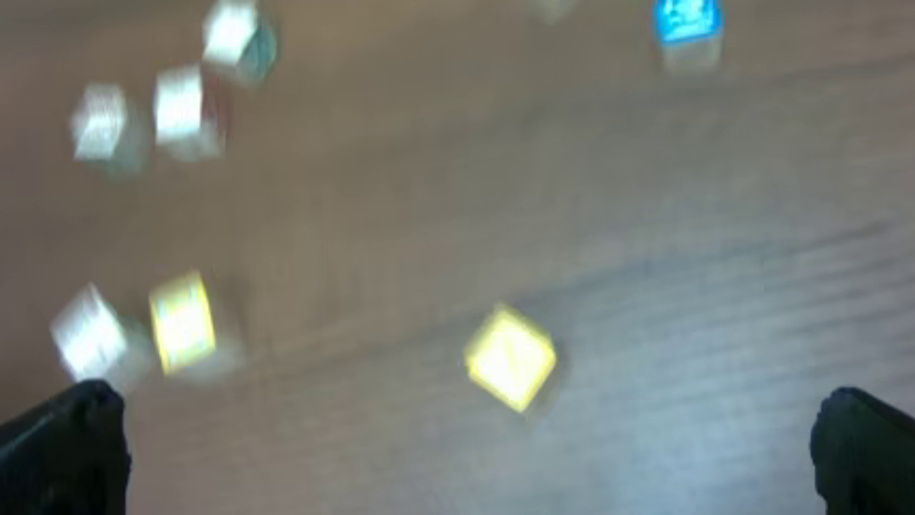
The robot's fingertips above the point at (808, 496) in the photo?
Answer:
yes
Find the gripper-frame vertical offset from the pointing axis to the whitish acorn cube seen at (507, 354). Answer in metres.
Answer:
down 0.124
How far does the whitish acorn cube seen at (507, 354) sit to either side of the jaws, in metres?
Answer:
right 0.008
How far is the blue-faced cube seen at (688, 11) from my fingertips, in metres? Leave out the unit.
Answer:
0.300
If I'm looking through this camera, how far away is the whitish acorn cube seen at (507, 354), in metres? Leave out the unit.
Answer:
0.296
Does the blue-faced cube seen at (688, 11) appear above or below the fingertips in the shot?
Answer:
above
